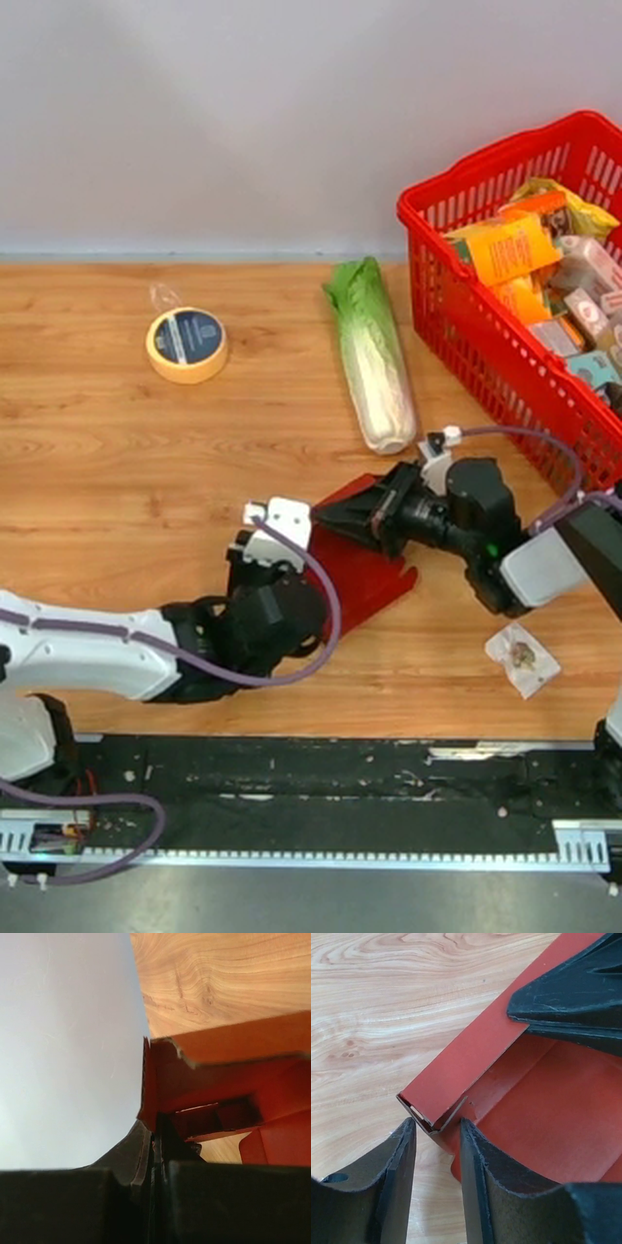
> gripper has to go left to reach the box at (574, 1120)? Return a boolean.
false
